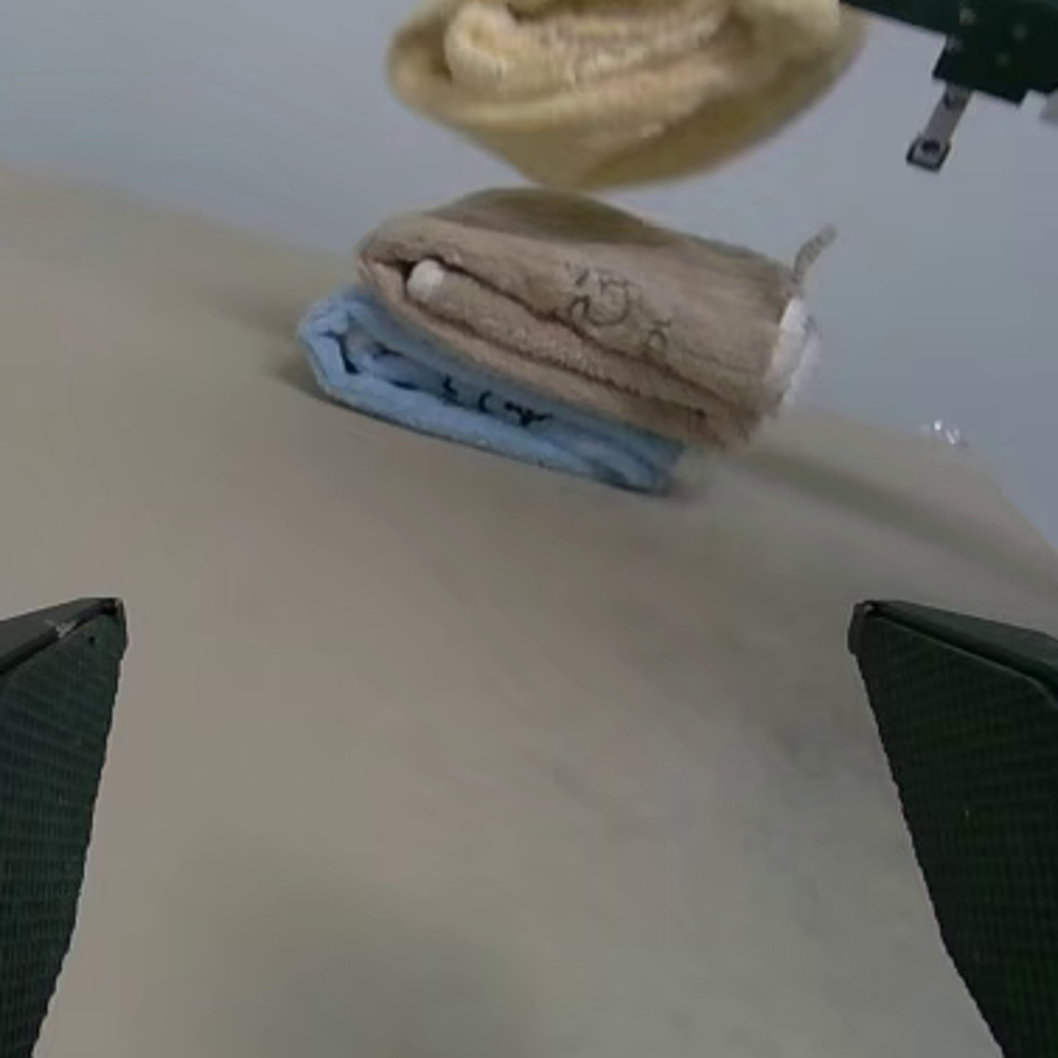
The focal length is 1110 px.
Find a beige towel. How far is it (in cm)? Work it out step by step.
Location: (669, 332)
Endpoints: (367, 274), (816, 349)
Size in the image = sqrt((816 - 367)^2 + (349 - 274)^2) = 455 px
Real size: about 15.1 cm
Depth = focal length * real size / size in the image = 1110 * 15.1 / 455 = 36.8 cm
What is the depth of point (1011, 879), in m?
0.08
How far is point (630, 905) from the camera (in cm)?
18.3
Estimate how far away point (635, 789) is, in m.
0.22
